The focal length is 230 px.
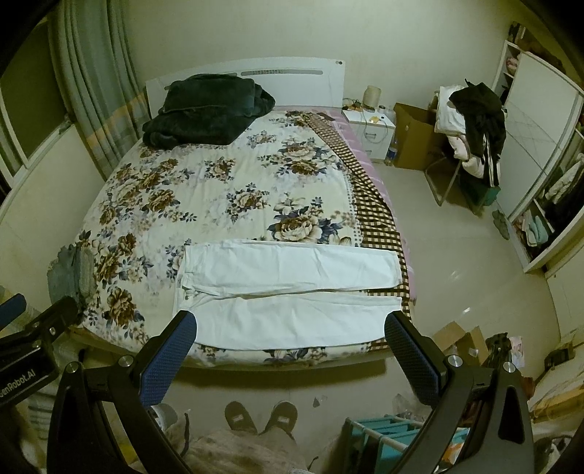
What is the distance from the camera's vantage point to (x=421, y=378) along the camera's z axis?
57 millimetres

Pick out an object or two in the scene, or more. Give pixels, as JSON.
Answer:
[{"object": "cardboard box", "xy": [417, 138]}, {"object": "nightstand", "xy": [368, 131]}, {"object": "clothes-laden chair", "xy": [471, 123]}]
